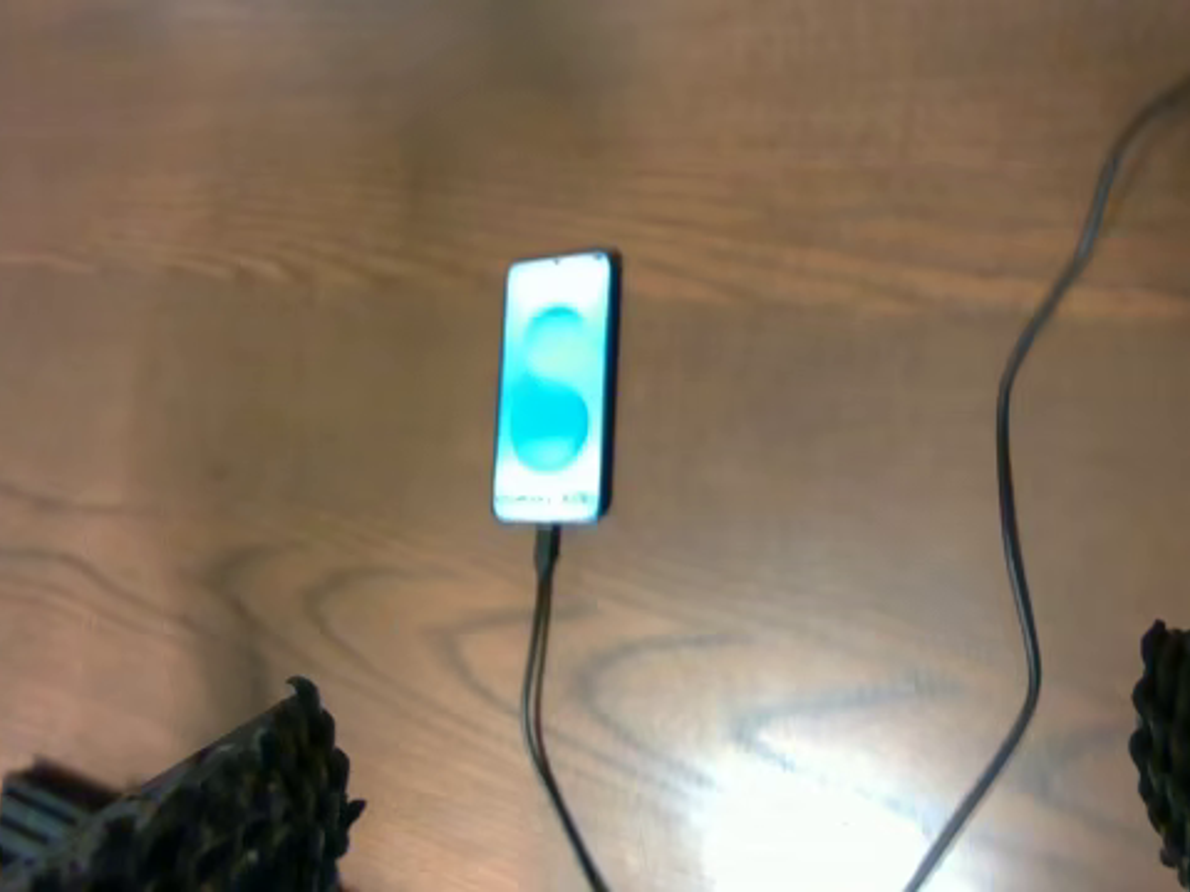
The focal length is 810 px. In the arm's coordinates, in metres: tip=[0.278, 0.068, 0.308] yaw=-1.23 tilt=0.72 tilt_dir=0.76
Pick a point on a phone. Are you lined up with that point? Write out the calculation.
Phone: at (559, 320)
Going straight down, the gripper lands at: (933, 648)
Error right in the picture ≈ -0.204 m
Error up in the picture ≈ 0.186 m
Picture right, in the arm's axes = (cos(yaw), sin(yaw)) = (cos(-1.23), sin(-1.23)) = (0.334, -0.942)
Picture up, in the arm's axes = (-sin(yaw), cos(yaw)) = (0.942, 0.334)
Move = error right · picture right + error up · picture up = -0.204 · (0.334, -0.942) + 0.186 · (0.942, 0.334) = (0.107, 0.254) m
Goal = tip + move = (0.278, 0.068) + (0.107, 0.254) = (0.385, 0.322) m
Length of the move = √(0.107² + 0.254²) = 0.276 m
Lined up (within 0.02 m)? 0.276 ≥ 0.02, so no
